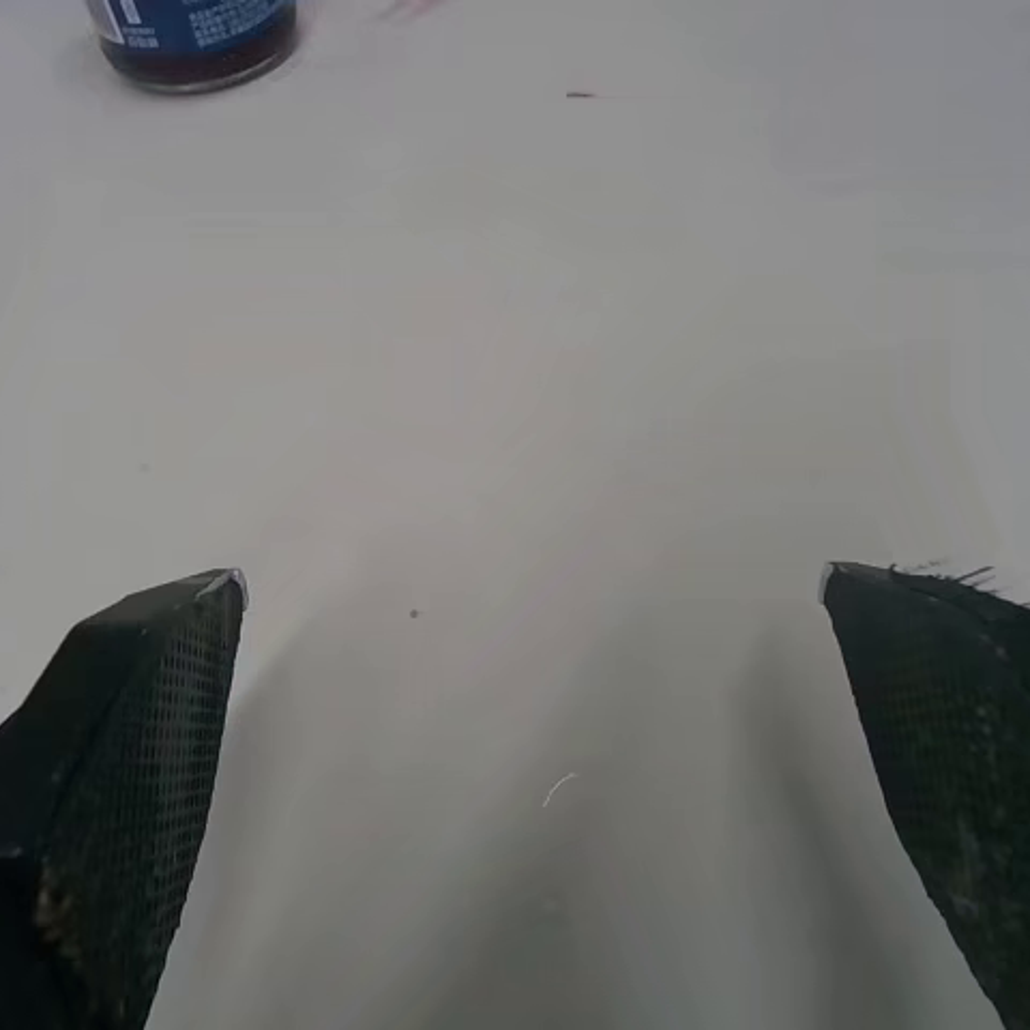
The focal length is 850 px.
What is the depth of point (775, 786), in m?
0.12
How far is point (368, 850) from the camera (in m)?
0.12
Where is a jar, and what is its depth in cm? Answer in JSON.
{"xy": [170, 43], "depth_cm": 22.1}
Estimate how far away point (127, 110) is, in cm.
23.5
